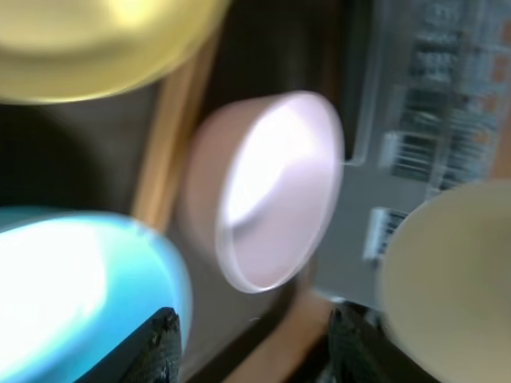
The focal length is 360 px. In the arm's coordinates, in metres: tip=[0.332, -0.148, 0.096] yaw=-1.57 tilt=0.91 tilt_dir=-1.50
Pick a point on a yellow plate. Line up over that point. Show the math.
Yellow plate: pixel (13, 51)
Spot straight below the gripper: (76, 225)
Gap right in the image ≈ -0.005 m
Gap up in the image ≈ 0.067 m
Image right, in the arm's axes = (cos(yaw), sin(yaw)) = (cos(-1.57), sin(-1.57)) = (0.001, -1.000)
Image up, in the arm's axes = (-sin(yaw), cos(yaw)) = (1.000, 0.001)
Move = gap right · image right + gap up · image up = -0.005 · (0.001, -1.000) + 0.067 · (1.000, 0.001) = (0.067, 0.005) m
Target = tip + move = (0.332, -0.148) + (0.067, 0.005) = (0.399, -0.143) m
Distance to move = √(0.067² + 0.005²) = 0.067 m
Lined up before moving (within 0.02 m)? 0.067 ≥ 0.02, so no
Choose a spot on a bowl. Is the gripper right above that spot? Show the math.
Bowl: pixel (260, 186)
Spot straight below the gripper: (76, 225)
Gap right in the image ≈ 0.139 m
Gap up in the image ≈ -0.026 m (measured in the arm's xy plane; from this camera angle, the point appears above the landing spot)
Image right, in the arm's axes = (cos(yaw), sin(yaw)) = (cos(-1.57), sin(-1.57)) = (0.001, -1.000)
Image up, in the arm's axes = (-sin(yaw), cos(yaw)) = (1.000, 0.001)
Move = gap right · image right + gap up · image up = 0.139 · (0.001, -1.000) + (-0.026) · (1.000, 0.001) = (-0.026, -0.139) m
Target = tip + move = (0.332, -0.148) + (-0.026, -0.139) = (0.306, -0.287) m
Distance to move = √((-0.026)² + (-0.139)²) = 0.141 m
Lined up (within 0.02 m)? 0.141 ≥ 0.02, so no
